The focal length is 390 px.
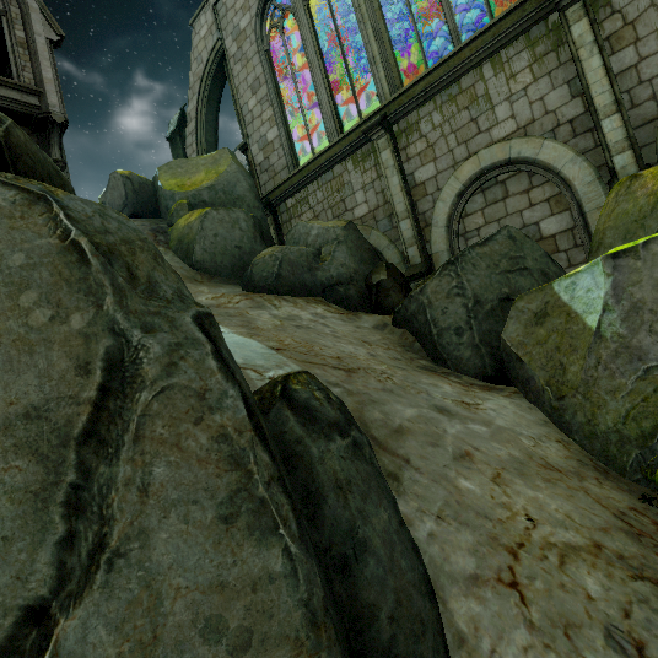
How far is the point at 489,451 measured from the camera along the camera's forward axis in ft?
12.8

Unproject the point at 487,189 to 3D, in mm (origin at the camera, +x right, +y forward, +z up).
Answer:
(4042, 9938, 3536)

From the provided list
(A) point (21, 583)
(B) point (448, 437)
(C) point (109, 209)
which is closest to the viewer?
(A) point (21, 583)

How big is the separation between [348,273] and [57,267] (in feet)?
29.9

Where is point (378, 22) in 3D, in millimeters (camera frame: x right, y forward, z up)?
(1483, 11678, 9077)

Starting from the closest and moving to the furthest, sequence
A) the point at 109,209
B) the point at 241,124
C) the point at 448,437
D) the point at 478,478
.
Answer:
the point at 109,209, the point at 478,478, the point at 448,437, the point at 241,124

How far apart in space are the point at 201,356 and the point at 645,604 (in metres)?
3.29

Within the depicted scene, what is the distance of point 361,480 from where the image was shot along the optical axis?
2.10 m

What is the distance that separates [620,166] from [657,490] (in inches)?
271

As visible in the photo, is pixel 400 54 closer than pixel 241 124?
No

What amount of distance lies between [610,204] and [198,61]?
58.2 ft

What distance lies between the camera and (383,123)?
11.0 meters

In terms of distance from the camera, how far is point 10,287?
4.42ft

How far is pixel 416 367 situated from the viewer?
6.46m

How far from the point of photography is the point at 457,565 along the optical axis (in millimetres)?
2765

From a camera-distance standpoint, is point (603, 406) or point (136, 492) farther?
point (603, 406)

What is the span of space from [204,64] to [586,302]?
730 inches

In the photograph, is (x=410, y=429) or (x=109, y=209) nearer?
(x=109, y=209)

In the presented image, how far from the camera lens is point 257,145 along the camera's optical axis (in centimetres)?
1552

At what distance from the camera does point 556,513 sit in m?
3.23

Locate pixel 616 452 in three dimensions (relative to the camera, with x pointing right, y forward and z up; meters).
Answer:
(2.97, 4.00, -1.27)

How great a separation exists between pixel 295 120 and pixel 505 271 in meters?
14.5

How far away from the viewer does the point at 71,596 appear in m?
1.19
